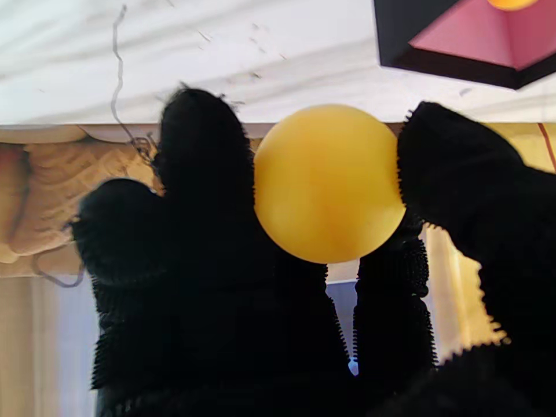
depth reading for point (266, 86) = 35.7 cm
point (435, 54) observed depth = 19.1 cm
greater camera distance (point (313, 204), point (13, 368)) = Point (13, 368)
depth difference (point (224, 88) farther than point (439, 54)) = 16.4 cm
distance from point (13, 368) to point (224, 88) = 55.4 cm
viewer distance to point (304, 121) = 9.7 cm
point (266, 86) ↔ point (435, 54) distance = 20.4 cm
